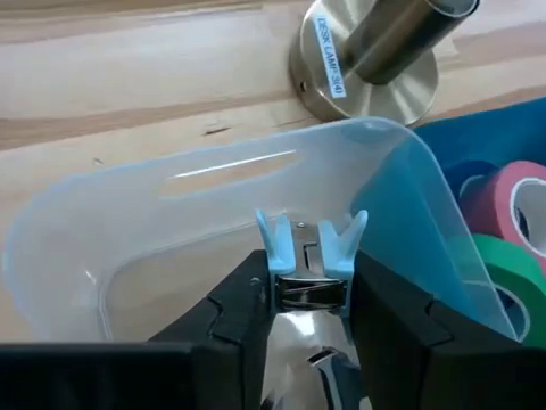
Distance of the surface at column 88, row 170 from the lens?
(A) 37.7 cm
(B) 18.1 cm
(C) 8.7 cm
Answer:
B
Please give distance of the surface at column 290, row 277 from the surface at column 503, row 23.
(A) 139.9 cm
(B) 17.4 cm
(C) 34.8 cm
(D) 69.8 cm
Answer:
C
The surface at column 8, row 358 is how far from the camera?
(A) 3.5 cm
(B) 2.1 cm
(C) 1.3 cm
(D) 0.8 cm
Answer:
A
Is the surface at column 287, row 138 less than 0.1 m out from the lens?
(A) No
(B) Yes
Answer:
A
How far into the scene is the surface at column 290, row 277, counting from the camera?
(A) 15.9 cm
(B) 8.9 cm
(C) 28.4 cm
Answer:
B
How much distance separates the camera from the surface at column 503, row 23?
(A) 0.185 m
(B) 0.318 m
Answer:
B
